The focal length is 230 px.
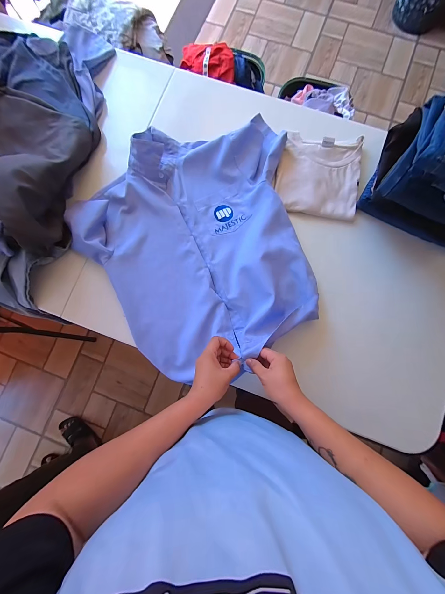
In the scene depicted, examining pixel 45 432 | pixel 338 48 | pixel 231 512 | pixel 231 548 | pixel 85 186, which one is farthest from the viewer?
pixel 338 48

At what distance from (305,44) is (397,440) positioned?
2.206 meters

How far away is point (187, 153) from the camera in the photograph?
1.980ft

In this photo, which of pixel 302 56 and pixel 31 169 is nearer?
pixel 31 169

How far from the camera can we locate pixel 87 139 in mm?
589

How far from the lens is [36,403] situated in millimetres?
1239

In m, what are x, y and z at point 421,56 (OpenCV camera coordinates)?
(1.257, -1.512, 1.467)

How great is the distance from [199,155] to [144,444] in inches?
24.77

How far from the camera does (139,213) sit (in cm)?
59.3

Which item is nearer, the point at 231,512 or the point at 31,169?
the point at 231,512

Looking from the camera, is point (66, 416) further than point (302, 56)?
No

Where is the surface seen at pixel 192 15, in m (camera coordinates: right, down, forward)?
(-0.203, -1.881, 1.556)

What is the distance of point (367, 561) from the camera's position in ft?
0.545

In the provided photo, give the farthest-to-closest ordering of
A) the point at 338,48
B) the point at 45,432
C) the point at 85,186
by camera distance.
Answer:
1. the point at 338,48
2. the point at 45,432
3. the point at 85,186

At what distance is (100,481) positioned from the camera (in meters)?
0.275

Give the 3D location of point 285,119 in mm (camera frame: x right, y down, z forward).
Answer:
(187, -525, 690)

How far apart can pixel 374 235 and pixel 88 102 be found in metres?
0.825

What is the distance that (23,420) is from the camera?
47.79 inches

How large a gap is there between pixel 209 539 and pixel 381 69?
2.298 metres

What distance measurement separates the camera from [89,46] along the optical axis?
2.189 feet

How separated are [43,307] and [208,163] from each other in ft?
1.783

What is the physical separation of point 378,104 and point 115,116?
164.2cm

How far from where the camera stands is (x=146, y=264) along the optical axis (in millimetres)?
564
